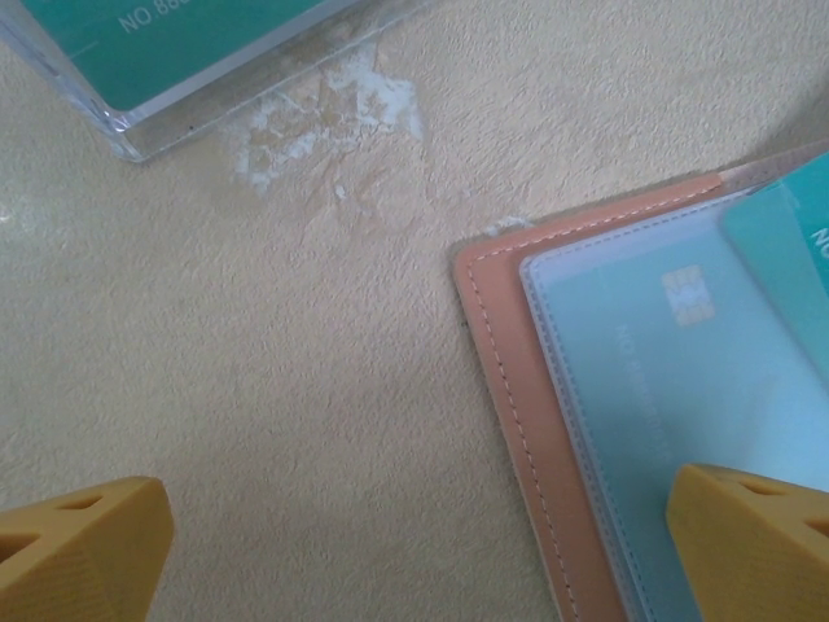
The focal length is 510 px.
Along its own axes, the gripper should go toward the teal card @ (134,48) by 2.1 inches left and 2.9 inches up.
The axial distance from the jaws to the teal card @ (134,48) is 1.5 inches.
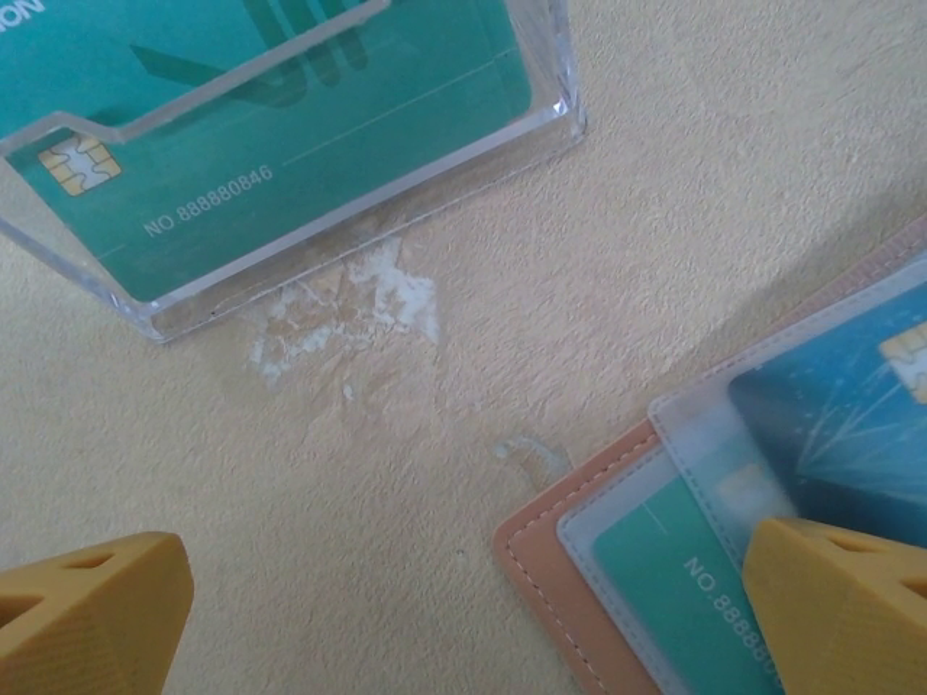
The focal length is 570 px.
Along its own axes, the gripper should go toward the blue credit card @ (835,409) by 2.4 inches right and 0.9 inches up.
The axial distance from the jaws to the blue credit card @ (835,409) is 0.3 inches.
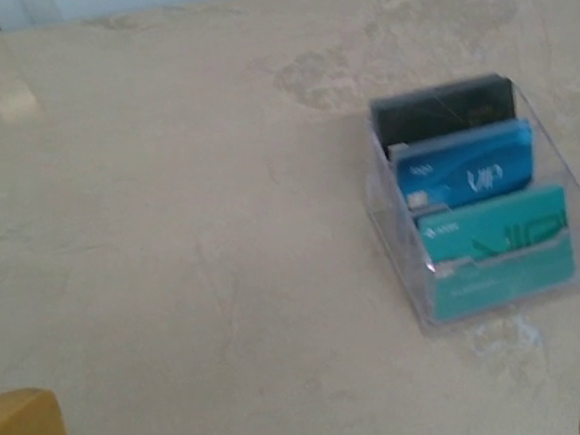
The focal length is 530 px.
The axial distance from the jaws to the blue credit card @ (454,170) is 8.3 inches.
